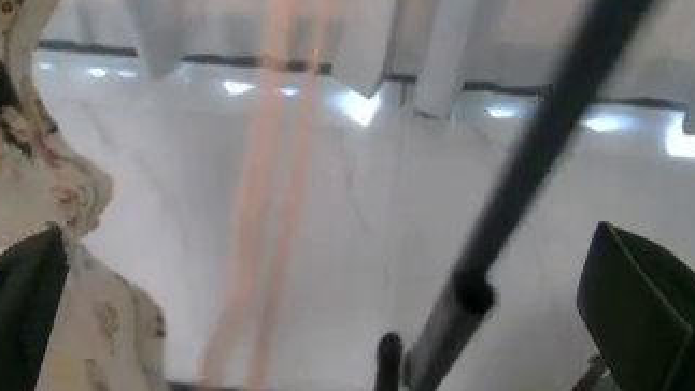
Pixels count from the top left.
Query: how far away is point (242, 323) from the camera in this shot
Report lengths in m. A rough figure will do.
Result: It's about 1.18 meters away.
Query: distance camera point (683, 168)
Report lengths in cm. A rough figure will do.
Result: 135 centimeters or so.
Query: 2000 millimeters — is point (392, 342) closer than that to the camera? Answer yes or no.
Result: Yes.
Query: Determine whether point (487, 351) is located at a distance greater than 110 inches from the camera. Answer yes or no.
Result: No.
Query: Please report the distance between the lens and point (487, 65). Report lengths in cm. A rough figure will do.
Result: I'd say 135 centimeters.
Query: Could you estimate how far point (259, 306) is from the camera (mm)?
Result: About 1193 millimeters.
